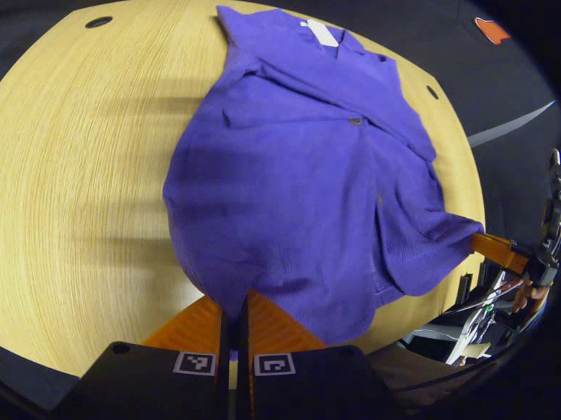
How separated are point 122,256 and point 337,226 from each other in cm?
22.7

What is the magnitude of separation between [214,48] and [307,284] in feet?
1.215

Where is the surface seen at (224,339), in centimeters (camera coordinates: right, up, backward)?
(-2.2, -6.8, -8.9)

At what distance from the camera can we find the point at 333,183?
10.35 inches

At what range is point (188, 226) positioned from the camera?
196 millimetres

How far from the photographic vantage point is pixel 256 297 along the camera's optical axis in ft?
0.454

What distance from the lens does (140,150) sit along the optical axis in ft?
0.635

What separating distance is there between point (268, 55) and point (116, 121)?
0.761ft

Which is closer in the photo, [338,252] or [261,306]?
[261,306]

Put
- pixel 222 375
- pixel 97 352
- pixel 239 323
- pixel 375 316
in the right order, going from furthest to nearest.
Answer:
1. pixel 375 316
2. pixel 97 352
3. pixel 239 323
4. pixel 222 375

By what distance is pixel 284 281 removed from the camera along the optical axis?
8.53 inches

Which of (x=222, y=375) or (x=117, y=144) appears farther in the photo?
(x=117, y=144)

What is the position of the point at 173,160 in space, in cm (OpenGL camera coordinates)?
(-10.5, 5.7, -20.6)

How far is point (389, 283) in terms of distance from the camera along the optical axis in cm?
27.0

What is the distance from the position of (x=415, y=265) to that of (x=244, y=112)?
1.047 feet

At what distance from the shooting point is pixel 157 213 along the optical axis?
19.4 centimetres

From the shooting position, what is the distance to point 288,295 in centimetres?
21.4

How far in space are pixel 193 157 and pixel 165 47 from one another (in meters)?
0.212

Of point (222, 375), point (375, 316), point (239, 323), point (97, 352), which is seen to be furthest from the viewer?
point (375, 316)

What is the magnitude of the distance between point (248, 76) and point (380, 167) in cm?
22.1

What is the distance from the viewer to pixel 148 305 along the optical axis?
0.178 m

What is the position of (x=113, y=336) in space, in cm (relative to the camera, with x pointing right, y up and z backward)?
(-16.0, -15.3, -15.5)

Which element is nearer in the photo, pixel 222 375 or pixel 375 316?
pixel 222 375
